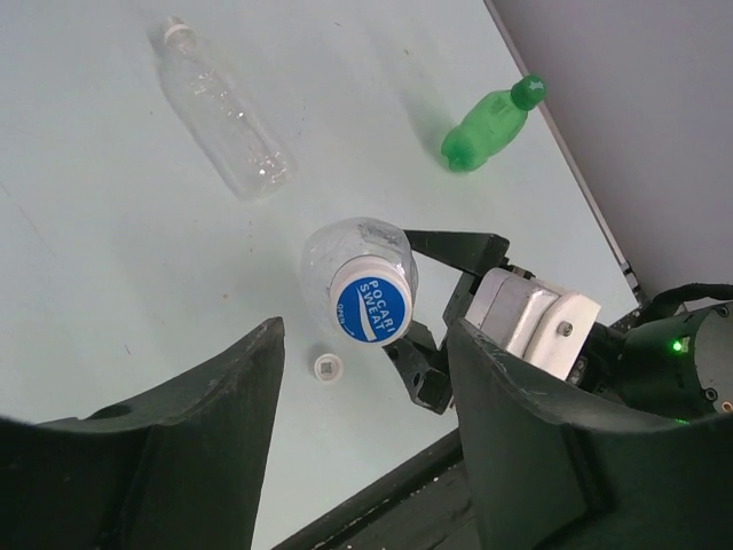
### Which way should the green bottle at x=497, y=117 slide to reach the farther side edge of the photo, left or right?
left

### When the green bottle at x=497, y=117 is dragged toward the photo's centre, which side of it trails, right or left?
right

